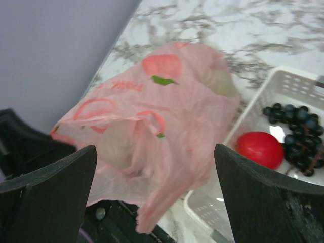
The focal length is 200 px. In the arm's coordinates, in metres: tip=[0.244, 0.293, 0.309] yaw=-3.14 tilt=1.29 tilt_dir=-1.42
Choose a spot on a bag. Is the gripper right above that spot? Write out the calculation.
Bag: pixel (152, 116)
Where the gripper would land: (229, 181)
Error right in the picture: about -0.068 m
Error up in the picture: about 0.083 m
Picture right, in the arm's axes = (cos(yaw), sin(yaw)) = (cos(-3.14), sin(-3.14)) = (-1.000, -0.002)
Picture up, in the arm's axes = (-sin(yaw), cos(yaw)) = (0.002, -1.000)
Move = error right * picture right + error up * picture up = -0.068 * (-1.000, -0.002) + 0.083 * (0.002, -1.000) = (0.068, -0.083) m
New position = tip + move = (0.244, 0.293) + (0.068, -0.083) = (0.312, 0.210) m
Length of the move = sqrt(0.068^2 + (-0.083)^2) = 0.107 m
Lined up (within 0.02 m)? 0.107 >= 0.02, so no
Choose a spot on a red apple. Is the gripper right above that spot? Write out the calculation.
Red apple: pixel (259, 149)
Where the gripper would land: (229, 181)
Error right in the picture: about 0.065 m
Error up in the picture: about 0.040 m
Picture right, in the arm's axes = (cos(yaw), sin(yaw)) = (cos(-3.14), sin(-3.14)) = (-1.000, -0.002)
Picture up, in the arm's axes = (-sin(yaw), cos(yaw)) = (0.002, -1.000)
Move = error right * picture right + error up * picture up = 0.065 * (-1.000, -0.002) + 0.040 * (0.002, -1.000) = (-0.065, -0.040) m
New position = tip + move = (0.244, 0.293) + (-0.065, -0.040) = (0.179, 0.253) m
Length of the move = sqrt((-0.065)^2 + (-0.040)^2) = 0.076 m
Lined up (within 0.02 m)? 0.076 >= 0.02, so no
